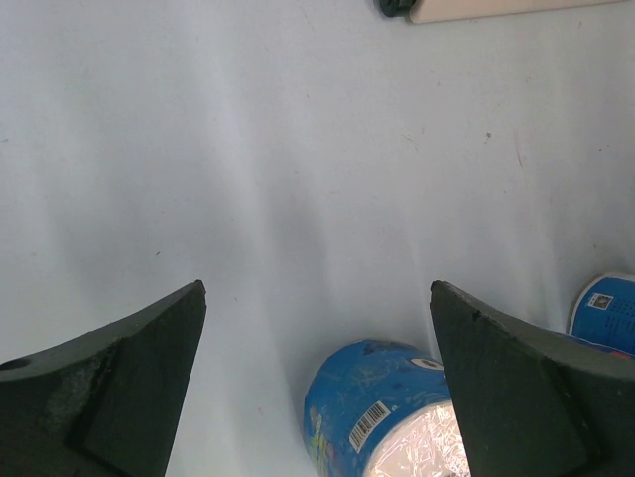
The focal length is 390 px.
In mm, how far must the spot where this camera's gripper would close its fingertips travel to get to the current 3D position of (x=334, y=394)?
112

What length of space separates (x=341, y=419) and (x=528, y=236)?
21.7cm

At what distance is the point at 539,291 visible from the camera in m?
0.323

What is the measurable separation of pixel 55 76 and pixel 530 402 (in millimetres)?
271

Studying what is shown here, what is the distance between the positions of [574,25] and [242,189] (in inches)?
12.28

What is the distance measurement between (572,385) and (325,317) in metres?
0.210

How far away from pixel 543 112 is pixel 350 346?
9.71 inches

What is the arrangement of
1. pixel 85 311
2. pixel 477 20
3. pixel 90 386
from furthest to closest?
pixel 477 20
pixel 85 311
pixel 90 386

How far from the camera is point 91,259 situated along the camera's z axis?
0.744 feet

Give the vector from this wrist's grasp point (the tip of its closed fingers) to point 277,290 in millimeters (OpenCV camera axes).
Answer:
(-27, 15, 110)

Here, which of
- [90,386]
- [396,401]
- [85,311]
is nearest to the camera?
[90,386]

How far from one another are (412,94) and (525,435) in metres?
0.251

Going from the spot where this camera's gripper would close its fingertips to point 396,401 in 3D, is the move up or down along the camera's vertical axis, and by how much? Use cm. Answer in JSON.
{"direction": "down", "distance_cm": 6.3}

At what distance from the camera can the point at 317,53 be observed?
0.261m

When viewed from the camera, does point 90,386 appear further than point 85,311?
No

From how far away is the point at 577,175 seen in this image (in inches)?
13.01

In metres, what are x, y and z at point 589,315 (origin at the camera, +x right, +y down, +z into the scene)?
(0.220, 0.060, 0.315)

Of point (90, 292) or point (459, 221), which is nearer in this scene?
point (90, 292)

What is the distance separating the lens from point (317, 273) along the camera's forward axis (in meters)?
0.267

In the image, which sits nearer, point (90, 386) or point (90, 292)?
point (90, 386)

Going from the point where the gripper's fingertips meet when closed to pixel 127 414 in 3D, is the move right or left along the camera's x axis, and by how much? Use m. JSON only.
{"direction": "left", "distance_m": 0.044}

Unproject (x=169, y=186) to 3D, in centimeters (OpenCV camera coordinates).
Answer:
(-9.3, -3.4, 23.7)

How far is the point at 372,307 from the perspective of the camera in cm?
28.0

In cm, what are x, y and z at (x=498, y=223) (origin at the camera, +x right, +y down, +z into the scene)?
(14.2, -1.5, 30.8)

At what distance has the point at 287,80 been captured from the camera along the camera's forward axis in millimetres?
255

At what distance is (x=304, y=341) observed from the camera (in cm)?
26.6

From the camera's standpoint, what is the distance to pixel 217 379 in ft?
0.821
